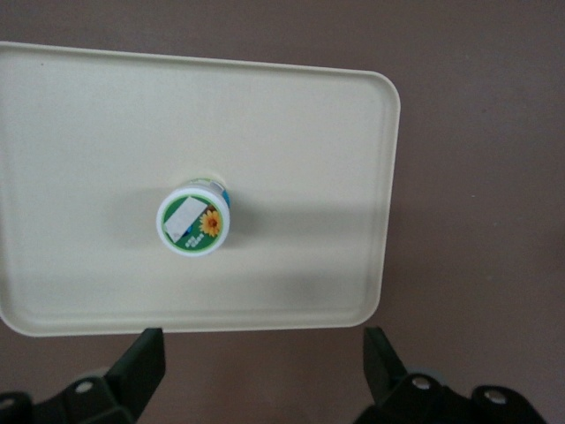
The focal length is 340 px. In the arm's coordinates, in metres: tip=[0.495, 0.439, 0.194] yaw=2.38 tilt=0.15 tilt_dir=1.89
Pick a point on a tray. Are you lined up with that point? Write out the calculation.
Tray: pixel (107, 130)
Where the gripper would land: (252, 226)
Error right in the image ≈ -0.129 m
Error up in the image ≈ 0.099 m
Image right, in the arm's axes = (cos(yaw), sin(yaw)) = (cos(2.38), sin(2.38)) = (-0.724, 0.690)
Image up, in the arm's axes = (-sin(yaw), cos(yaw)) = (-0.690, -0.724)
Move = error right × image right + error up × image up = -0.129 × (-0.724, 0.690) + 0.099 × (-0.690, -0.724) = (0.025, -0.161) m
Target = tip + move = (0.495, 0.439) + (0.025, -0.161) = (0.520, 0.278) m
Length of the move = √(0.025² + (-0.161)²) = 0.163 m
Lined up (within 0.02 m)? 0.163 ≥ 0.02, so no
